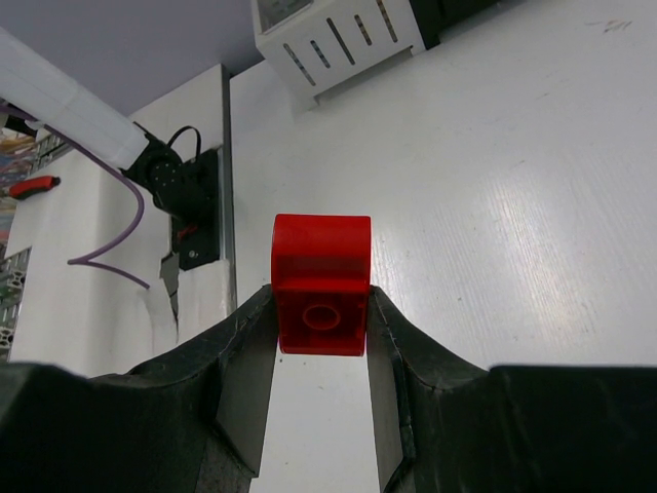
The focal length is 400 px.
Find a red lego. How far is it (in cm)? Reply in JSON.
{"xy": [320, 277], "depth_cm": 13.1}
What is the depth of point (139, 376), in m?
0.068
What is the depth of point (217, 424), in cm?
7.3
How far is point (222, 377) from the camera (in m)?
0.075
